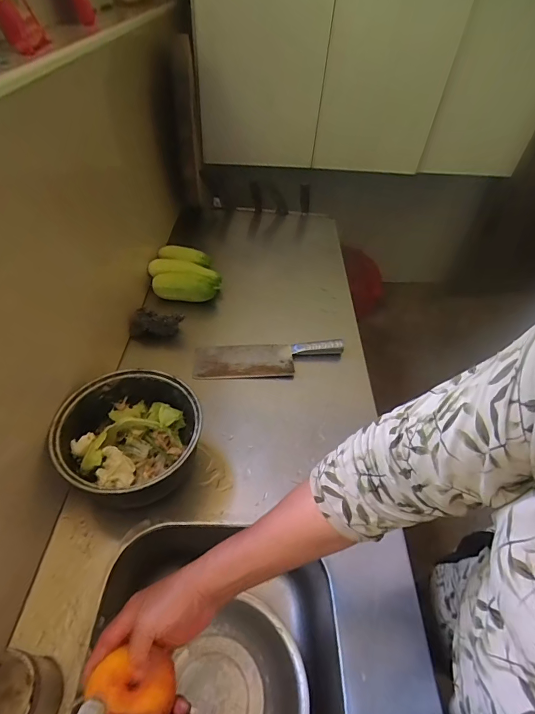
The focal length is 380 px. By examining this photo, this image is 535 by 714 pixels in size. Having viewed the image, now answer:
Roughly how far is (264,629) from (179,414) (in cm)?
37.0

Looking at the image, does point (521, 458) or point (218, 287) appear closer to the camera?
point (521, 458)

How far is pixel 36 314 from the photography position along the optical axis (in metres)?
0.91

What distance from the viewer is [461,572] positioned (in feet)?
1.76

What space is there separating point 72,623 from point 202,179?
44.34 inches

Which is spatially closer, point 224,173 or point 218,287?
point 218,287

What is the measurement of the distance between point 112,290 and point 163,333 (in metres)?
0.24

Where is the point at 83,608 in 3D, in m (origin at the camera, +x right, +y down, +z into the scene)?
(-0.237, 0.323, 0.485)

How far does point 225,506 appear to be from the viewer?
585 millimetres

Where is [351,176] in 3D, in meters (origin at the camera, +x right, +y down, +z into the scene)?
(0.310, -0.666, 1.390)

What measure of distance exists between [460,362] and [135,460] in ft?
5.46

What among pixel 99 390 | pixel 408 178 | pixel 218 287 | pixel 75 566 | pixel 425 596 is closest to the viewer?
pixel 75 566

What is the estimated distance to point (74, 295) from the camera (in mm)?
930

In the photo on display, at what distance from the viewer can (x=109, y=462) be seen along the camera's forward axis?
0.57 meters

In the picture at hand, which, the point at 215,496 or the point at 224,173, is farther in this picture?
the point at 224,173

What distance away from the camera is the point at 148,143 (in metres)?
1.05

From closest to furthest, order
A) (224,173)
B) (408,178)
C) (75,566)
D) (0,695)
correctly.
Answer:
(0,695) → (75,566) → (224,173) → (408,178)

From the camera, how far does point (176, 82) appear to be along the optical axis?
3.049 feet

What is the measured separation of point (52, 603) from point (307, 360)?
22.54 inches

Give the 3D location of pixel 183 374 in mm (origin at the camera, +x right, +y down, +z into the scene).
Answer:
(-191, 39, 858)

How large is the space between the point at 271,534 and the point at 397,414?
6.70 inches

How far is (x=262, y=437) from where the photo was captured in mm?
671

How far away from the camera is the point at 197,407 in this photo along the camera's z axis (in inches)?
22.94
